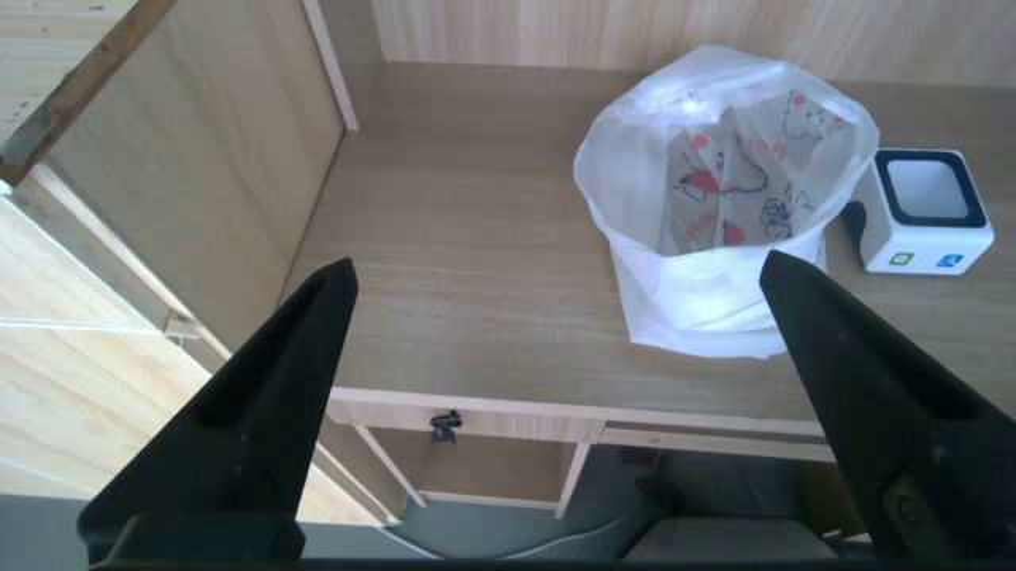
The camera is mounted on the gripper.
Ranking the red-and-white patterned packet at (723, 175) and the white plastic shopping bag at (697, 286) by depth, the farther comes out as the red-and-white patterned packet.
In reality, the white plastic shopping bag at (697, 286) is 9 inches wide.
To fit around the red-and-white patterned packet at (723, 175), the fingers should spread 9 inches.
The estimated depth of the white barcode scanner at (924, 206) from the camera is 19 inches.
